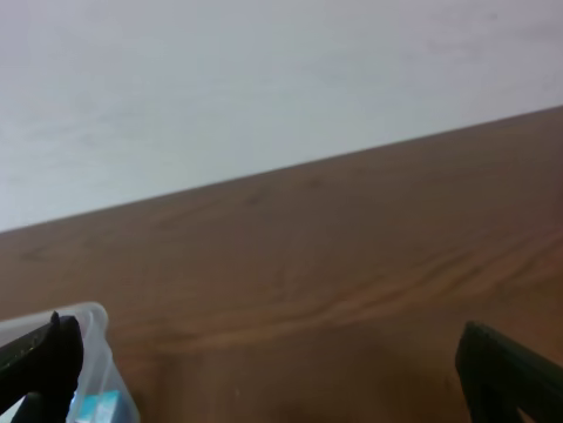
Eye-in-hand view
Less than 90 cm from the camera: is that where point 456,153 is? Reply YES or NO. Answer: YES
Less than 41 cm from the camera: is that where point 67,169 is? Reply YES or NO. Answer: NO
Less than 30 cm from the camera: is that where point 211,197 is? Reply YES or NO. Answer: NO
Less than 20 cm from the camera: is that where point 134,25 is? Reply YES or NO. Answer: NO
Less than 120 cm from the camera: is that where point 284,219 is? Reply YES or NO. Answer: YES
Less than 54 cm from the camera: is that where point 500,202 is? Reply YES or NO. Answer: YES
